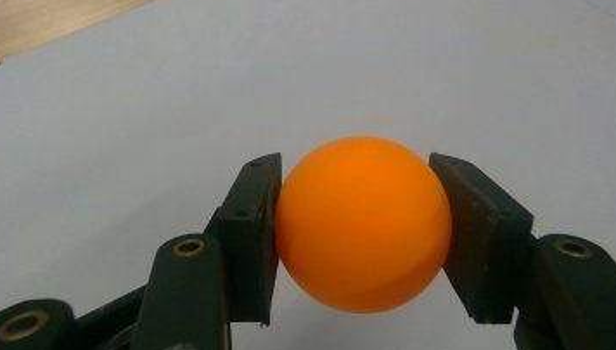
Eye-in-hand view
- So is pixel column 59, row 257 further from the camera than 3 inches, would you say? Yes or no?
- Yes.
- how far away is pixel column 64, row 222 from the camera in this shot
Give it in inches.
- 6.1 inches.
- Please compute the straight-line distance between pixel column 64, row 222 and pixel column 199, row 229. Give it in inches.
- 2.1 inches.
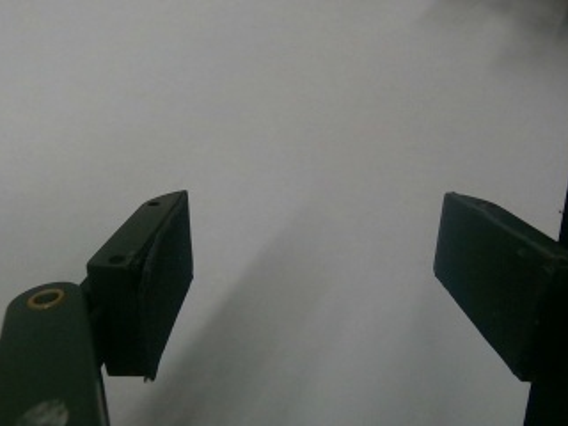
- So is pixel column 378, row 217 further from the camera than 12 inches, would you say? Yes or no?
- No.
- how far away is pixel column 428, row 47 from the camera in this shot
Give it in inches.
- 9.9 inches.
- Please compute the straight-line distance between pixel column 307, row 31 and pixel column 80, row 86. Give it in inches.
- 5.3 inches.
